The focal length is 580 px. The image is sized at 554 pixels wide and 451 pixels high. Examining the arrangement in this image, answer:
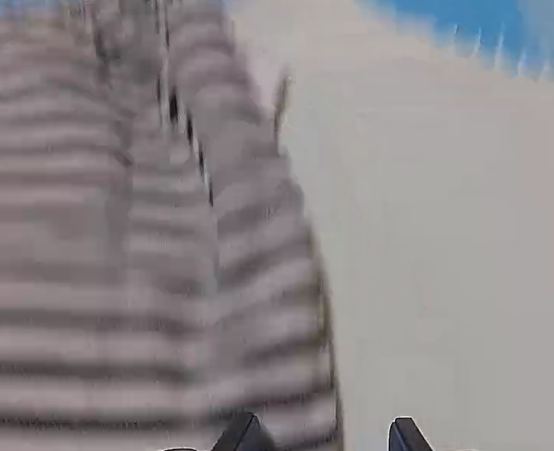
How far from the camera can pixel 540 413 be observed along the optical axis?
19.0 cm

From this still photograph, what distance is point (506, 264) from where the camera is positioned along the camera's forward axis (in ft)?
0.741

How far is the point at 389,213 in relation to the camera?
9.59 inches

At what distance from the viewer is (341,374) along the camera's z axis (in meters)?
0.203

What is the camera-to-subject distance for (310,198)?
0.250m

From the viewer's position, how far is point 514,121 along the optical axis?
273mm

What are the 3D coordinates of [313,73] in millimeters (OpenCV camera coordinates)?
(18, -80, 295)

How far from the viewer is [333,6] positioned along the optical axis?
331 millimetres

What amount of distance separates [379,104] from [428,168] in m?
0.046

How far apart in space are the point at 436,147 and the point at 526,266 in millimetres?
73

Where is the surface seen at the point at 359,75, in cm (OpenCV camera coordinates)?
(4.2, -8.0, 29.4)

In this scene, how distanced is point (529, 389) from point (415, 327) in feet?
0.166

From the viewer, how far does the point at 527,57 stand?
30.3 cm

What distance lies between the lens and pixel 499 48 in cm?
30.7

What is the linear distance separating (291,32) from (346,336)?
0.186 m

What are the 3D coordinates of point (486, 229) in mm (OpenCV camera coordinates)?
(90, 0, 236)
